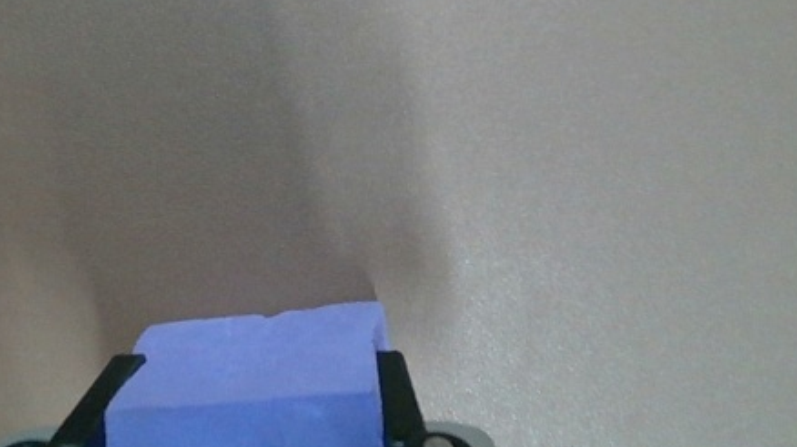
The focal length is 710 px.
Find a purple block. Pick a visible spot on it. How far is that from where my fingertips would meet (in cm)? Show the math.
Where the fingertips would meet: at (256, 384), depth ≈ 16.4 cm
Purple block: at (242, 417), depth ≈ 12.1 cm
Ahead = object depth − fingertip depth = 12.1 − 16.4 = -4.3 cm
Right of the fingertips ≈ 0.0 cm
Down from the fingertips ≈ -1.0 cm
Straight-line distance = √(ahead² + right² + down²) = √((-4.3)² + 0.0² + (-1.0)²) = 4.4 cm
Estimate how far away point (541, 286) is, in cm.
17.9
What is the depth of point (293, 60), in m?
0.183
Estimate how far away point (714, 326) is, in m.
0.177
